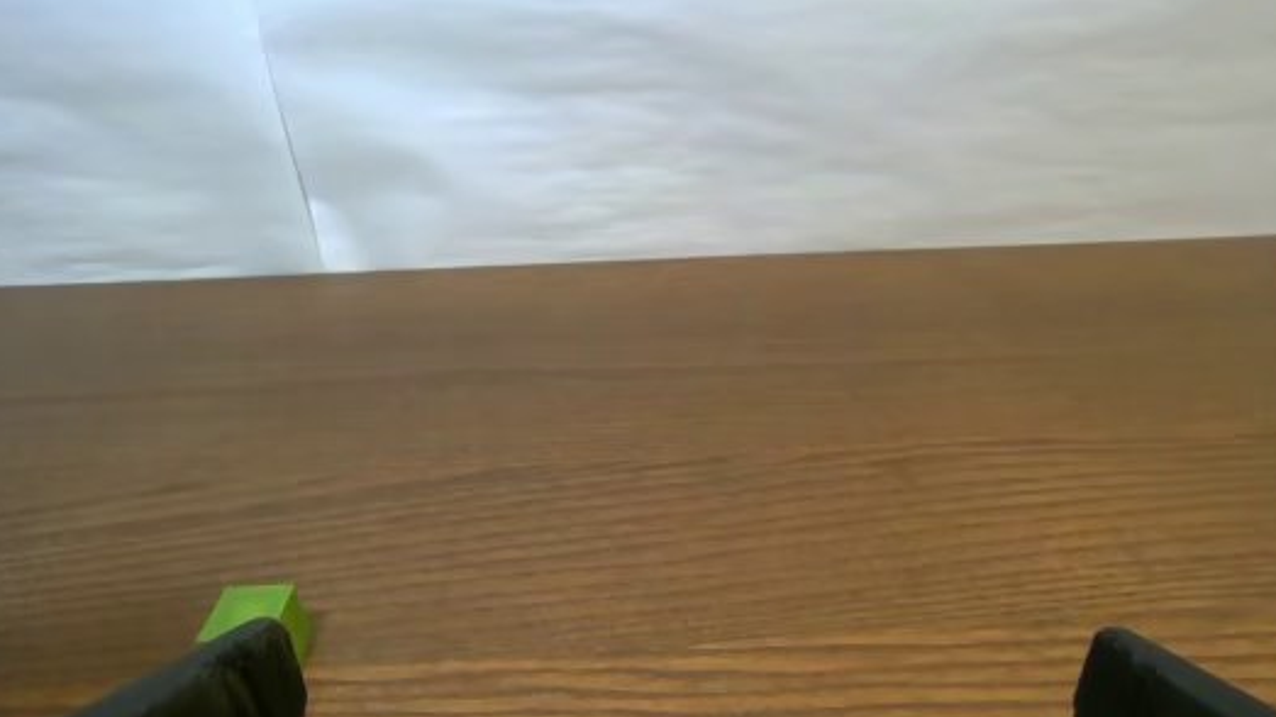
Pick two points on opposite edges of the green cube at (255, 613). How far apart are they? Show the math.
True size ≈ 3.5 cm
Edge pixels: (215, 605), (310, 626)
Size in the image = √((310 − 215)² + (626 − 605)²) = 97 px
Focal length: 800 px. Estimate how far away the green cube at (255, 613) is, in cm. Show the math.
Depth = focal length × true size ÷ size in the image = 800 × 3.5 ÷ 97 = 28.9 cm
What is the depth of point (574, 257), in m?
0.63
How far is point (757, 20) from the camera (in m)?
0.54
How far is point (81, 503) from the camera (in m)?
0.40
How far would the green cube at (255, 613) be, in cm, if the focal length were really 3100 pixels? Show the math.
Depth = focal length × true size ÷ size in the image = 3100 × 3.5 ÷ 97 = 111.9 cm
